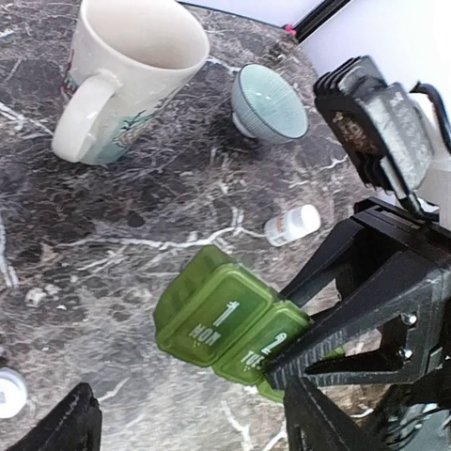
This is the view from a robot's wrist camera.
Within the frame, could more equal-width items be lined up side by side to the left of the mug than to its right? No.
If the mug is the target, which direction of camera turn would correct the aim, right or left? Left.
